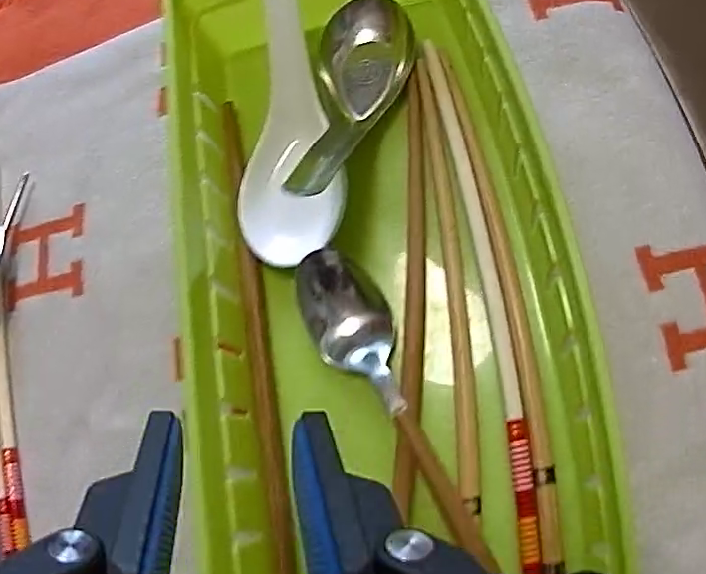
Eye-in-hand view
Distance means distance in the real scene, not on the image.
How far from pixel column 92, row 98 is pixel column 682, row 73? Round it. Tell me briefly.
It comes to 31 inches.
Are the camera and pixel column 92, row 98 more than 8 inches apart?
yes
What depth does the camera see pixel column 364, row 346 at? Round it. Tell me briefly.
I'd say 8 inches.
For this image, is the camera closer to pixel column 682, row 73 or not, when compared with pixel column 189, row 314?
no
